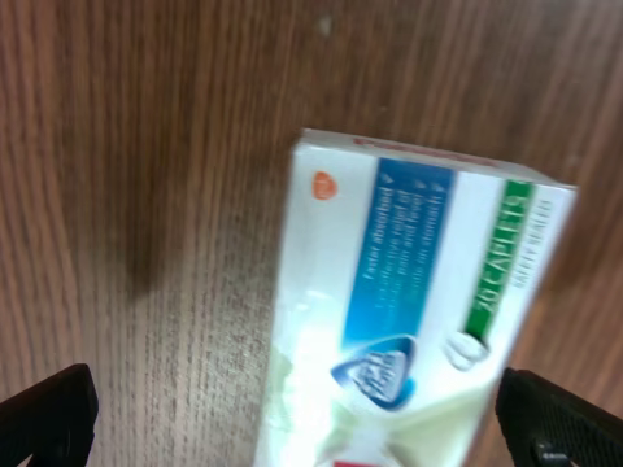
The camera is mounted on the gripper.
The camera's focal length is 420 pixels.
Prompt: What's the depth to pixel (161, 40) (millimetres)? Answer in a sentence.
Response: It's about 90 millimetres away.

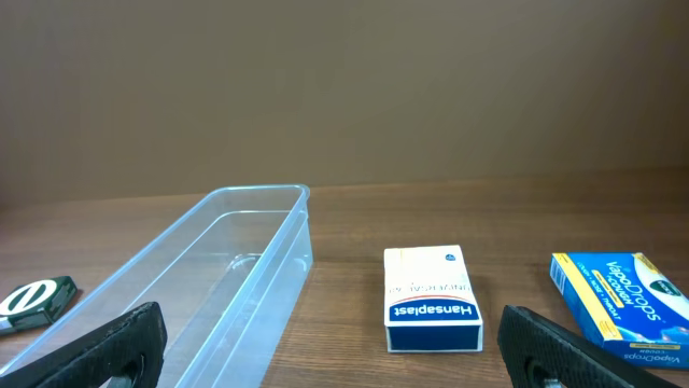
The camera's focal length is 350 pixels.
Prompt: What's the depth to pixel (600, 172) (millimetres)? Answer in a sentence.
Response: It's about 556 millimetres away.

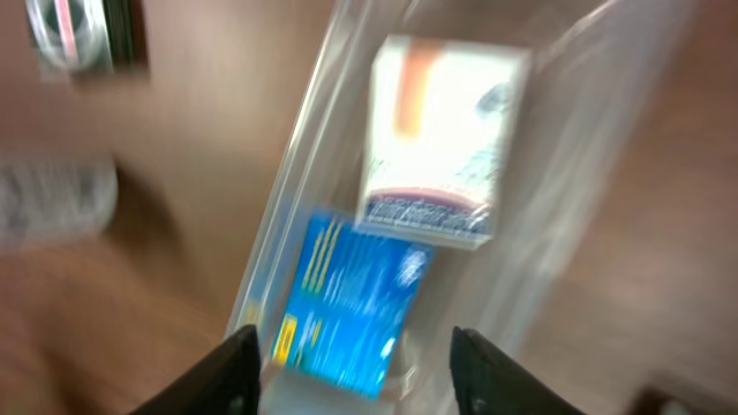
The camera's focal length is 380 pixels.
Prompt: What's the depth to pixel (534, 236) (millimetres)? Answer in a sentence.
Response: It's about 260 millimetres away.

